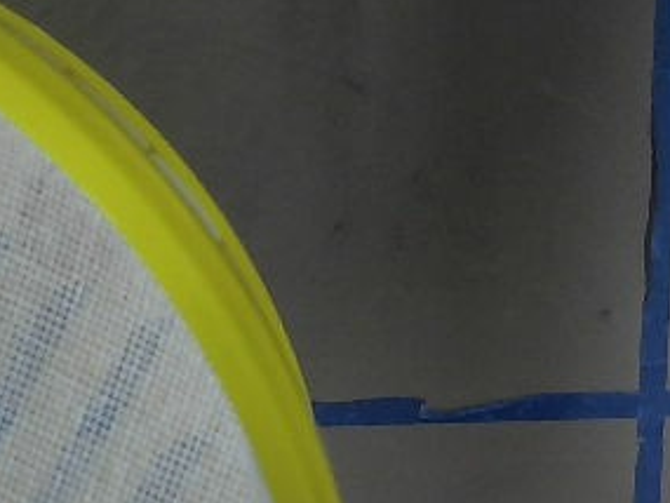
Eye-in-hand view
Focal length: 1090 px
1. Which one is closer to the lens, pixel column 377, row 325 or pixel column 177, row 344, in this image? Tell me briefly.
Should be pixel column 177, row 344.
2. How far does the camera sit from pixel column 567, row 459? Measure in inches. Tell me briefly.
Somewhere near 15.7 inches.
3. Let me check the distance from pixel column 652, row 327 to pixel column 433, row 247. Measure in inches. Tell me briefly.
Approximately 3.3 inches.
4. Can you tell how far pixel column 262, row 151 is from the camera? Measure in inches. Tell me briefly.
Somewhere near 14.4 inches.
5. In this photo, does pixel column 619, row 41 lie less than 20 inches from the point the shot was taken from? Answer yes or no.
yes
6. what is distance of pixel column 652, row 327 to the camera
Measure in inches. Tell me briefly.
About 15.6 inches.
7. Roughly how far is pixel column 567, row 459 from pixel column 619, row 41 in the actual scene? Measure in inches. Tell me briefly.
Approximately 5.9 inches.
